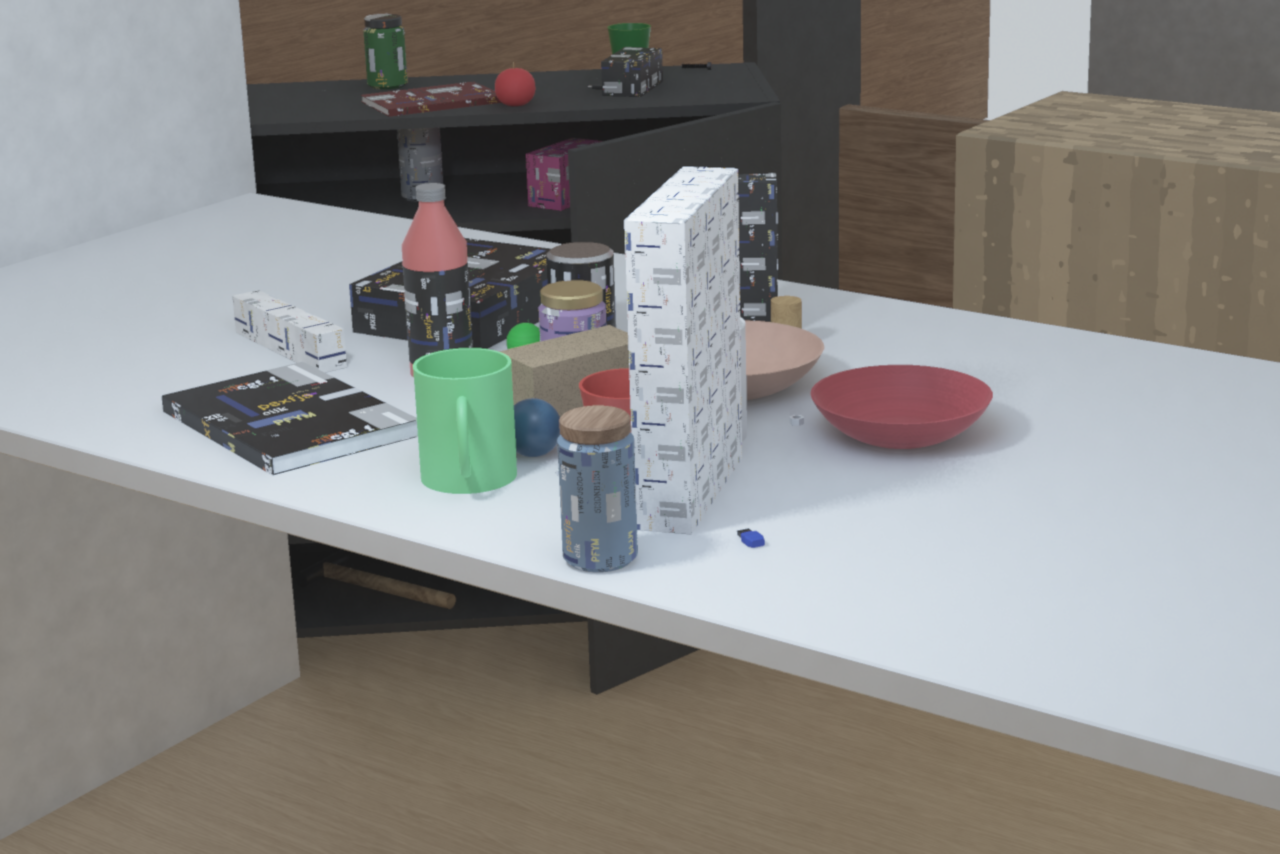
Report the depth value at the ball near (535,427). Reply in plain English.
The ball near (535,427) lies at roughly 2.11 m from the camera.

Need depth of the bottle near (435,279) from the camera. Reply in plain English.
The bottle near (435,279) has a depth from the camera of 2.33 m.

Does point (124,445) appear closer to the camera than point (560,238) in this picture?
yes

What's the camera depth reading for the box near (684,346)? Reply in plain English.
The camera sees the box near (684,346) at a depth of 1.89 m.

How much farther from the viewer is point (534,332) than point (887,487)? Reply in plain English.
The range offset of point (534,332) beyond point (887,487) is 0.36 m.

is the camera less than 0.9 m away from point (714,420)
no

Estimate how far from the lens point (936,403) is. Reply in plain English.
The depth at point (936,403) is 2.21 m.

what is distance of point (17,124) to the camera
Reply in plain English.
The estimated depth of point (17,124) from the camera is 2.83 m.

